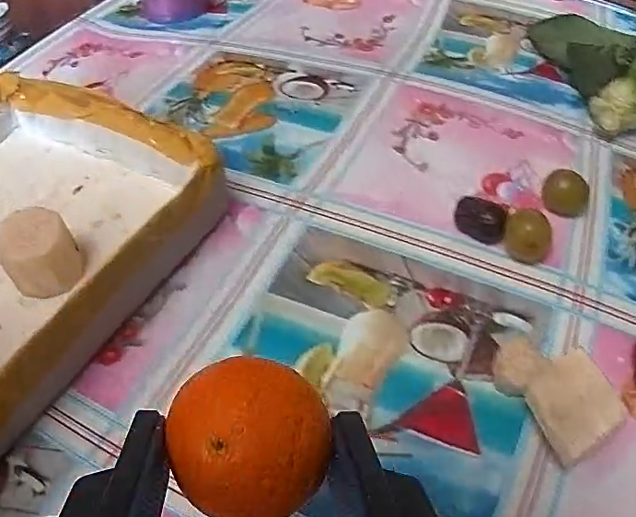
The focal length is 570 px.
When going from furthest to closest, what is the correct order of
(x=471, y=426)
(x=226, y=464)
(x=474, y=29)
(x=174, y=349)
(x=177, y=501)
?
(x=474, y=29) > (x=174, y=349) > (x=471, y=426) > (x=177, y=501) > (x=226, y=464)

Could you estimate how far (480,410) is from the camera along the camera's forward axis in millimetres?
206

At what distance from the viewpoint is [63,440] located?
0.20m

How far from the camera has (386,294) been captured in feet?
0.80

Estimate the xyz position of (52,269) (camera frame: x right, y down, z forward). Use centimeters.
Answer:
(-11.8, 0.5, 23.3)

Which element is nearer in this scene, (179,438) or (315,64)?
(179,438)

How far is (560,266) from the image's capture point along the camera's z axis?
10.03 inches

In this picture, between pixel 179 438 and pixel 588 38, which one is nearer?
pixel 179 438

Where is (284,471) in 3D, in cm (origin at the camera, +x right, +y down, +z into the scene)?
(-0.5, 3.9, 9.9)

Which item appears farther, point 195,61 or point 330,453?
point 195,61

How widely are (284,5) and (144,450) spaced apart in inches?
17.69

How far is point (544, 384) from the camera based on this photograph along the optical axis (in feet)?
0.62

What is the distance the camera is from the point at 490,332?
0.23 m

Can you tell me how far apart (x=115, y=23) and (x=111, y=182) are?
0.25m

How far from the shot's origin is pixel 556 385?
7.29 inches

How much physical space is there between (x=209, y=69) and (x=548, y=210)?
25.0 cm

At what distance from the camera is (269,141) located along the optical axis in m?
0.32

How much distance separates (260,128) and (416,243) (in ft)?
0.41

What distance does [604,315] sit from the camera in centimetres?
23.6

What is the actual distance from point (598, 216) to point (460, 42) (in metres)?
0.20

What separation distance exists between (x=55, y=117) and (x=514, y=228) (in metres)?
0.26

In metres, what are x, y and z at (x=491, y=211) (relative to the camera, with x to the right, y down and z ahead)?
(0.082, -0.022, 0.257)

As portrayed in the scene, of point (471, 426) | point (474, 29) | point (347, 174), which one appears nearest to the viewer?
point (471, 426)
